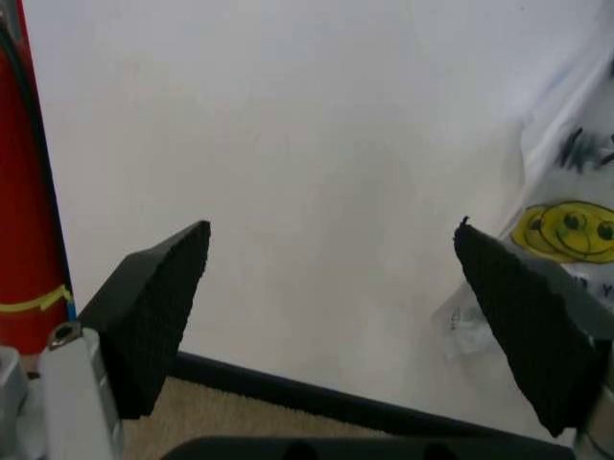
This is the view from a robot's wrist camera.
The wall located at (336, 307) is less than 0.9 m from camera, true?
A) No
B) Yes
B
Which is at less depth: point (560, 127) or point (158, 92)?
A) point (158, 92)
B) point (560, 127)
B
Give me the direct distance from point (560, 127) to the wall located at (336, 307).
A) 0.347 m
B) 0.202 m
A
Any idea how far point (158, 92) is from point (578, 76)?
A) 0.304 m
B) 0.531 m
B
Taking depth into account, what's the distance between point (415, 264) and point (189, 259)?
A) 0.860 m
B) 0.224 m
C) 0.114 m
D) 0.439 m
D
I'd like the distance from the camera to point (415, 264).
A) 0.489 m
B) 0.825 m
A
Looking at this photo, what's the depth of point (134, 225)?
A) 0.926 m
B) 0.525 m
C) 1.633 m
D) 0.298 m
B
